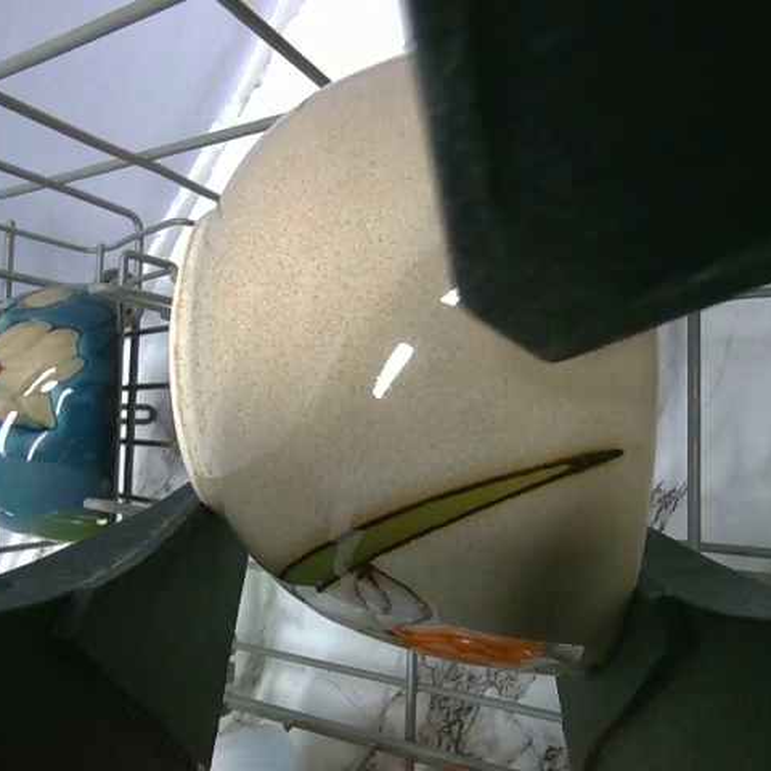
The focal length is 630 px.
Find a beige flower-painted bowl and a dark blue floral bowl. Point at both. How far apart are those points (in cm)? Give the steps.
Beige flower-painted bowl: pixel (440, 485), depth ≈ 7.5 cm
Dark blue floral bowl: pixel (23, 397), depth ≈ 24.3 cm
Difference across the image ≈ 15.8 cm
Depth difference = 24.3 − 7.5 = 16.8 cm
Distance = √(difference across the image² + depth difference²) = √(15.8² + 16.8²) = 23.1 cm
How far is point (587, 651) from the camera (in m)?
0.086
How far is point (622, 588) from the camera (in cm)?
8.0
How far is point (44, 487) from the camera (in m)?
0.251
